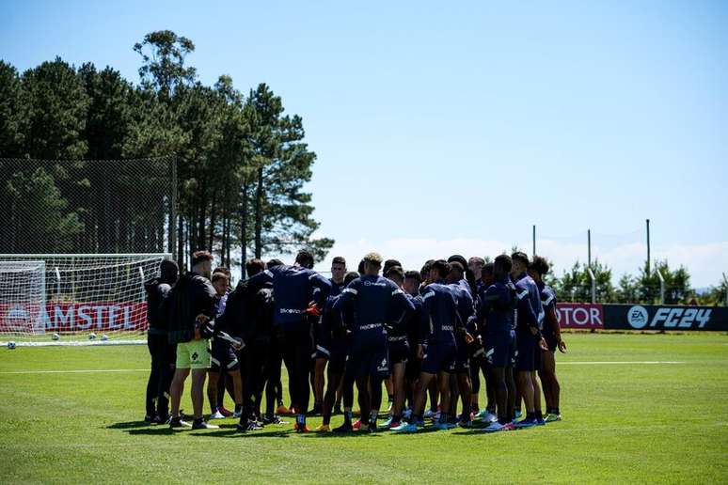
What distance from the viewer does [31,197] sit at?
130ft

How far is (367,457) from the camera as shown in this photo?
1045 centimetres

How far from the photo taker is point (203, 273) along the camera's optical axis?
13.4 m

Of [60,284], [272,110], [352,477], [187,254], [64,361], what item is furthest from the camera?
[272,110]

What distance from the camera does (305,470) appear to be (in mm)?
9523

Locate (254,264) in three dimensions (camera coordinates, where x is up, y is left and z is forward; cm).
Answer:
(-32, 158, 1380)

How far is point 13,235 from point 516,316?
30942 mm

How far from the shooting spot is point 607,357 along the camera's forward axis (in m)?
28.8

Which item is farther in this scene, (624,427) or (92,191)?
(92,191)

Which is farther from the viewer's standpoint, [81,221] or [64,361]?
[81,221]

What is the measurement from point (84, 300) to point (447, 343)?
28.4 metres

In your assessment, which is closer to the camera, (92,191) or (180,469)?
(180,469)

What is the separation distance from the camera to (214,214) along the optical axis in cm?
6806

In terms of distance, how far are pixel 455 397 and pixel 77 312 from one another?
2782 centimetres

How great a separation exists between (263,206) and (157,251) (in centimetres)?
3486

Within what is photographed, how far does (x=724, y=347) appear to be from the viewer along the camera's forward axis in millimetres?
35500

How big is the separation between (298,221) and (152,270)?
39699 millimetres

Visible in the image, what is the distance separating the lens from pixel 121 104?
62750 mm

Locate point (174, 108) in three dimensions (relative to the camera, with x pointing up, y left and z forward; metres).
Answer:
(9.72, 13.74, 69.62)

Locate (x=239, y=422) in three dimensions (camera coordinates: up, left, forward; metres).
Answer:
(-2.49, 1.72, 13.27)

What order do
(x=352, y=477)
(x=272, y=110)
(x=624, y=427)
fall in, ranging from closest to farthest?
(x=352, y=477), (x=624, y=427), (x=272, y=110)

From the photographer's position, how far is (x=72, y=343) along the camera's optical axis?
114ft

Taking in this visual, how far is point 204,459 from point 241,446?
1030mm
